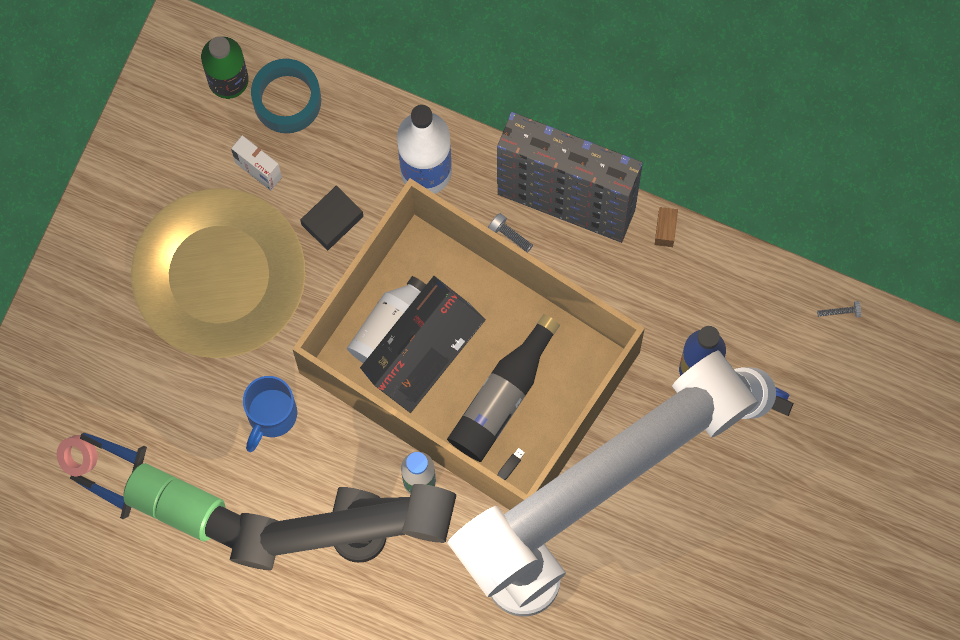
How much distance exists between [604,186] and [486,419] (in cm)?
39.6

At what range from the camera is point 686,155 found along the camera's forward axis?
577.4cm

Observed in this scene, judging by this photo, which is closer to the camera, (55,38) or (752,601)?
(752,601)

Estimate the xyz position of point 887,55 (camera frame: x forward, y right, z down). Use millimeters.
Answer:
(5810, 699, -454)

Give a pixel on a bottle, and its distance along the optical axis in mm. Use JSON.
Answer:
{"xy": [425, 149], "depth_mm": 4813}

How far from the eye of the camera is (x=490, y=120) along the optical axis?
18.994 feet

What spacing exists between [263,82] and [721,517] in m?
0.933

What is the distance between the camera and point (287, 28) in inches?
229.40

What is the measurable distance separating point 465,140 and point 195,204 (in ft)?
1.350

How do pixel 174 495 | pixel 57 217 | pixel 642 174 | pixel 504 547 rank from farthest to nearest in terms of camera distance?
pixel 642 174
pixel 57 217
pixel 174 495
pixel 504 547

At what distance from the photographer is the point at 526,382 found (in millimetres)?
4903

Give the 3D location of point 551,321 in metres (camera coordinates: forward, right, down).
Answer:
(4.927, 0.104, 0.002)

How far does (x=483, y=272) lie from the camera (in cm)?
499.0

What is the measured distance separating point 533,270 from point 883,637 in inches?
28.73

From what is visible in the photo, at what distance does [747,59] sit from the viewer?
5.810 m

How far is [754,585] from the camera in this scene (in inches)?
192.54

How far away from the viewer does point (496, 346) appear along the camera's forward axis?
4.965m

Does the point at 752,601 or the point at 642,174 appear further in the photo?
the point at 642,174
